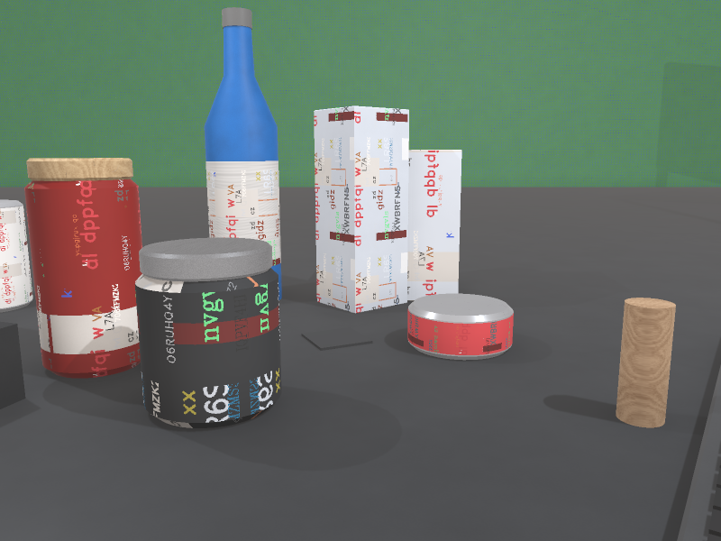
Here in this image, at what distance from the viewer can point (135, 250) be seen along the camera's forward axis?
1.431 feet

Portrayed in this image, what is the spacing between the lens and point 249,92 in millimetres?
613

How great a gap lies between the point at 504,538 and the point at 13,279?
0.56 metres

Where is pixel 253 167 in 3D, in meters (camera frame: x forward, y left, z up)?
(0.613, 0.108, 0.105)

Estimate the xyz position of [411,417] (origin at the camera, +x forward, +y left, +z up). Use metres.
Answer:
(0.360, -0.030, -0.088)

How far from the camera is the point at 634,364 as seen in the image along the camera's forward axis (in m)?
0.34

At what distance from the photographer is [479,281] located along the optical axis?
2.488ft

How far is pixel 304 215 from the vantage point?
1.68m

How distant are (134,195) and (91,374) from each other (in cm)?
13.0

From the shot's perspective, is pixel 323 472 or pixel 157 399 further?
pixel 157 399

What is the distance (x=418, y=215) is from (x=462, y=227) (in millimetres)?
737

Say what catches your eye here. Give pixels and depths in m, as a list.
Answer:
- jar (208, 330): 0.331 m
- bottle (242, 147): 0.606 m
- box (433, 222): 0.639 m
- can (460, 326): 0.455 m

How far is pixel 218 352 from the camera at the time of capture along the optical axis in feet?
1.10

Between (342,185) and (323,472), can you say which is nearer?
(323,472)

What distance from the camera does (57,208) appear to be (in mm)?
400

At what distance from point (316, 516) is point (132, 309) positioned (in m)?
0.24

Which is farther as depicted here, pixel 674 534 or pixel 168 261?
pixel 168 261

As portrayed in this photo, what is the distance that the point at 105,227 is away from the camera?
1.352ft
